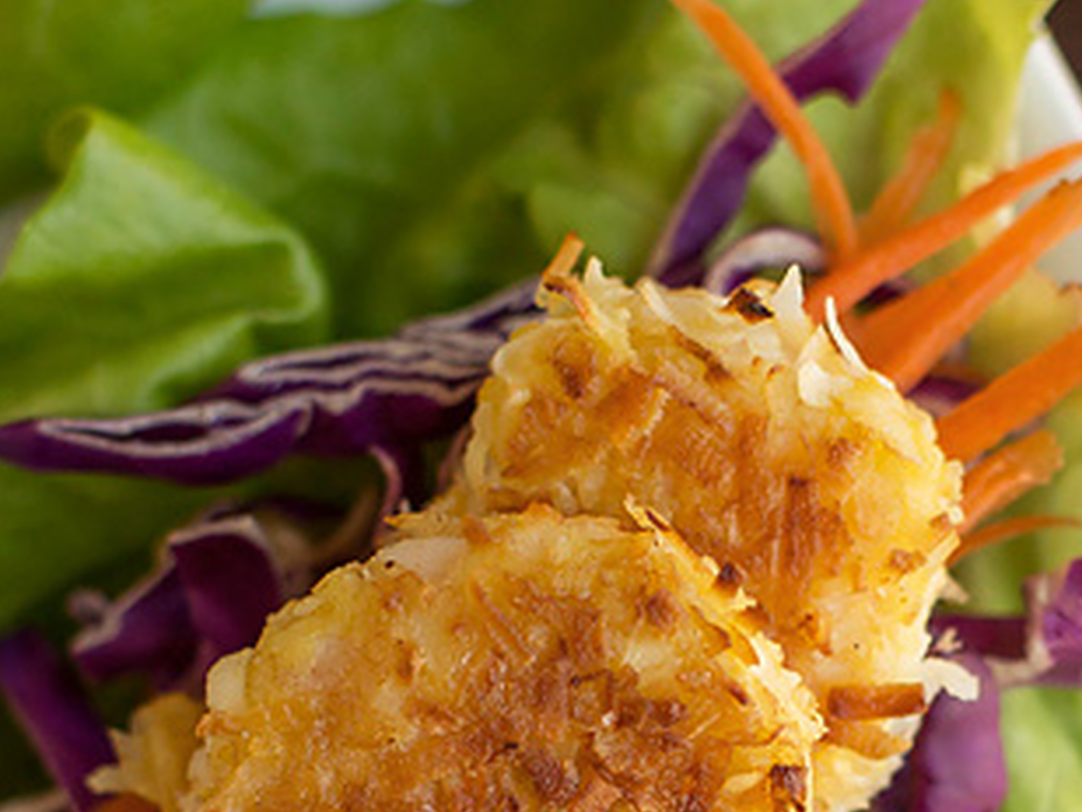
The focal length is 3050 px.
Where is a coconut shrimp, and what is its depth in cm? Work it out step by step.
Pixel: (505, 768)
Endpoints: (190, 789), (814, 740)
Size in the image = sqrt((814 - 190)^2 + (789 - 740)^2) = 626 px
True size: about 4.6 cm
Depth = focal length * true size / size in the image = 3050 * 4.6 / 626 = 22.4 cm
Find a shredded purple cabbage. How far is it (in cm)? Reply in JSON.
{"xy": [288, 407], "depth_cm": 24.8}
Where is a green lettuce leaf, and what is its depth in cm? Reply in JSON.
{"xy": [428, 232], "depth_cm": 26.4}
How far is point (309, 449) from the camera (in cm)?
25.1
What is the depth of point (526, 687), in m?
0.222
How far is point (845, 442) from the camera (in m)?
0.222
